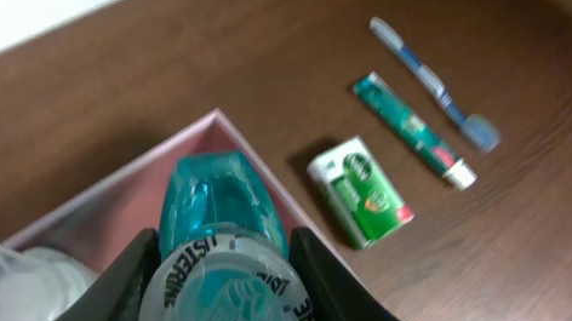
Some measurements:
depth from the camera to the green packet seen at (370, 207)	0.346 metres
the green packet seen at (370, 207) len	0.086 metres
